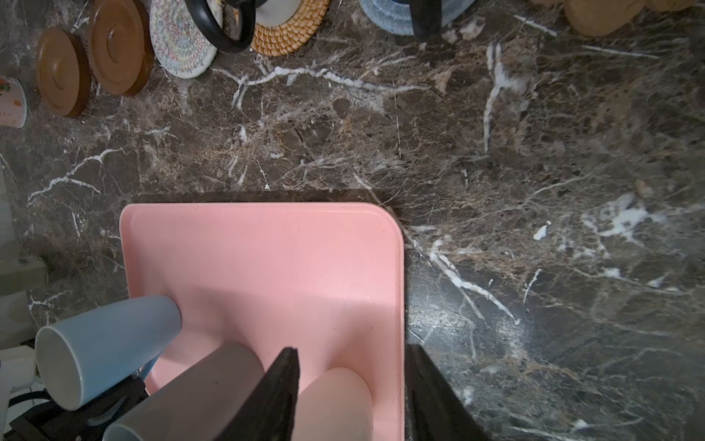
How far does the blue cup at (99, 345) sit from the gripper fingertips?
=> 296 mm.
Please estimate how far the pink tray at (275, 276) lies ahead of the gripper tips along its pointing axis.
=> 151 mm more.
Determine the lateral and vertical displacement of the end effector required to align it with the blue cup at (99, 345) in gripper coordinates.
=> You'd move 247 mm left and 125 mm down.
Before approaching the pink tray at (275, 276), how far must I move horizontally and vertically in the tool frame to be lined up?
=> Move 80 mm left and 84 mm down.
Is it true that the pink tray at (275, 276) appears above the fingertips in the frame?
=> Yes.
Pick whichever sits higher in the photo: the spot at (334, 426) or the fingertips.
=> The fingertips are higher in the photo.
